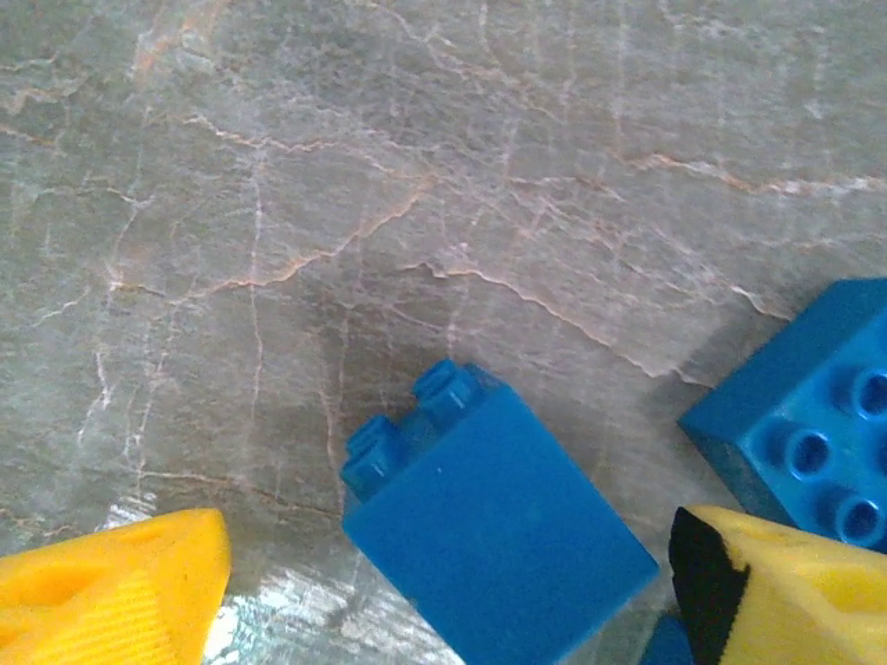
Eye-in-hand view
lateral correction for the blue lego brick seen at (492, 525)	Right by 0.7 cm.
the blue lego brick seen at (492, 525) depth value	8.2 cm.
